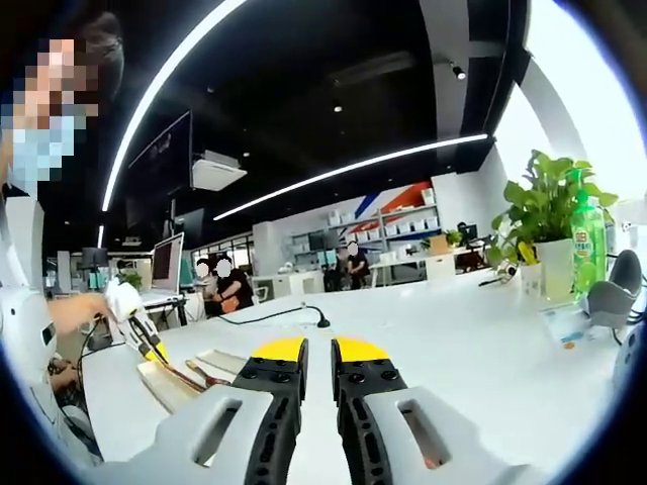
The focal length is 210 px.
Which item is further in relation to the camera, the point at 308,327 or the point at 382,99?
the point at 382,99

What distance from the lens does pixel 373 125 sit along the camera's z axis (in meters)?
2.955

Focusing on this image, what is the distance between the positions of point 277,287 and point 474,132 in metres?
4.758

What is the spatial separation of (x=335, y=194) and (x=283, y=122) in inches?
123.74

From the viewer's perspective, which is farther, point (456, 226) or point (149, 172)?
point (456, 226)

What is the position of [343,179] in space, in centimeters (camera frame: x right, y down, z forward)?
(52.6, -149.3, 491.4)

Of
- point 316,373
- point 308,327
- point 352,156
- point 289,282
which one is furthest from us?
point 352,156

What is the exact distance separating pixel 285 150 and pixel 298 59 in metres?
1.833

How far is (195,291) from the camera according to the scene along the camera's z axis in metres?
1.866

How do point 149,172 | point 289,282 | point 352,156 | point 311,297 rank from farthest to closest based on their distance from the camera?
1. point 352,156
2. point 289,282
3. point 311,297
4. point 149,172

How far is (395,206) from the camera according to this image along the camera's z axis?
4.986 meters

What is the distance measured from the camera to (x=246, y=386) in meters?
0.064

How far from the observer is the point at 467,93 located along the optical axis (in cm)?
192.8

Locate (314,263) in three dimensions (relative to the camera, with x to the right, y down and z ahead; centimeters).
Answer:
(-16.3, 55.7, 558.5)

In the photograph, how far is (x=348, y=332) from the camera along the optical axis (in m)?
0.481

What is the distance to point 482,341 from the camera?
0.833 ft

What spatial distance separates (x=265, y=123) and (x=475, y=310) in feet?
10.023

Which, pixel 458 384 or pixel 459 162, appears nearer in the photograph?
pixel 458 384

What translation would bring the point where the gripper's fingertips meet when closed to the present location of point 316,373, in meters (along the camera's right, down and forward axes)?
(-0.018, 0.160, 0.174)

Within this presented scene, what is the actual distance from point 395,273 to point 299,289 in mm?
2133

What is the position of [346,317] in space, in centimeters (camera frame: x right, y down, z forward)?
(7.7, 23.2, 62.0)

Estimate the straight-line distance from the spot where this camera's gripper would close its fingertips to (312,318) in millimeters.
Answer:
574

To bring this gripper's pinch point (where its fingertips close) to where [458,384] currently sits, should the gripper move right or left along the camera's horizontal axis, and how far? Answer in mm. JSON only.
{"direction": "right", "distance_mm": 159}

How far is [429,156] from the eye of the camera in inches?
159.46

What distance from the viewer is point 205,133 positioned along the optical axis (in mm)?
2391

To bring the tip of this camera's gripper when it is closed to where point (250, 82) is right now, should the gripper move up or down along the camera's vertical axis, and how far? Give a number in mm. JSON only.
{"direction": "up", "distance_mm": 1817}

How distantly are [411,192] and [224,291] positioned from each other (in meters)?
4.579
